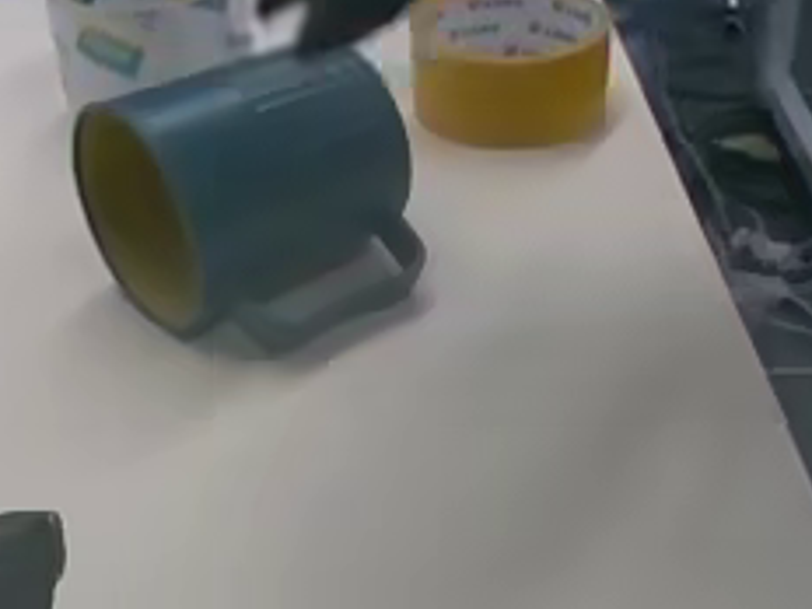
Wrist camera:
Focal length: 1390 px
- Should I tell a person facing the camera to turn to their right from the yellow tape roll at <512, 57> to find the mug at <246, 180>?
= yes
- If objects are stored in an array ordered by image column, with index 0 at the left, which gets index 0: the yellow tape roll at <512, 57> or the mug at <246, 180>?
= the mug
